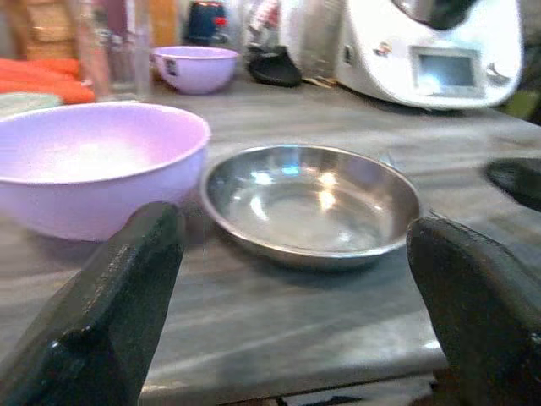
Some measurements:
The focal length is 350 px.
> What distance is the point at [407, 122] from the camera at?
Around 50.4 centimetres.
> What distance is the point at [129, 126] from the camera at?
Around 27.1 centimetres.
> What distance is the point at [96, 68] from the camera at?
Around 37.7 centimetres.
> What distance is the point at [235, 375] from the camera at?
Around 15.4 centimetres.
> What distance is the point at [306, 78] from the camera at?
Around 69.6 centimetres.
> What distance is the point at [157, 149] from the camera at?
Around 26.9 centimetres.
> Looking at this photo, what's the depth of the point at [407, 68]?
Around 53.0 centimetres.
